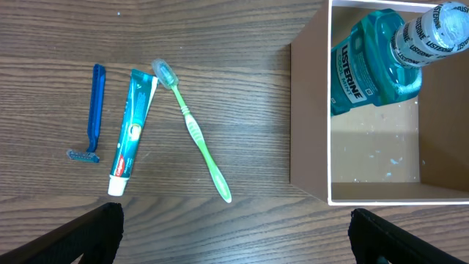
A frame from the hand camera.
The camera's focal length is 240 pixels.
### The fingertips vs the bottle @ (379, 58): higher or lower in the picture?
Lower

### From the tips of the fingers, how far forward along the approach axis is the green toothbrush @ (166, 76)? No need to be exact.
20 cm

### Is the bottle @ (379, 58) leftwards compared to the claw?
No

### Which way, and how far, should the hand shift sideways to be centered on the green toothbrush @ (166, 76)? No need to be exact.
Left: 8 cm

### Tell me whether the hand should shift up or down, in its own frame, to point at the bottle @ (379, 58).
Up

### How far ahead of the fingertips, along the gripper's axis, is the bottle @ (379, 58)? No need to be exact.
12 cm

